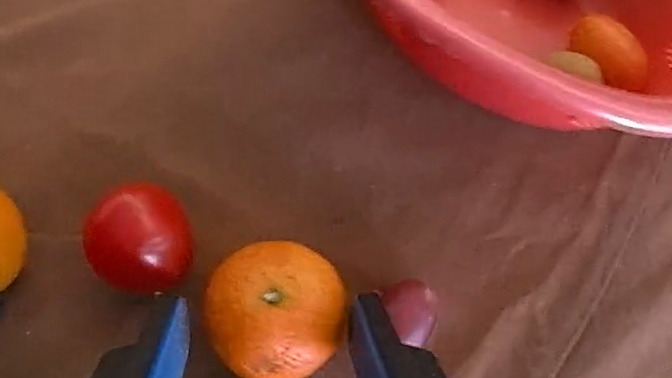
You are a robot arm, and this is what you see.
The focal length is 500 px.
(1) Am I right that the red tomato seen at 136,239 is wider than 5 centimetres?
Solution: No
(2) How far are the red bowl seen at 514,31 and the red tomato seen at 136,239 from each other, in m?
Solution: That's roughly 0.175 metres.
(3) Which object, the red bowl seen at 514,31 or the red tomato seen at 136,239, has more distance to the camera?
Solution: The red bowl is the farther one.
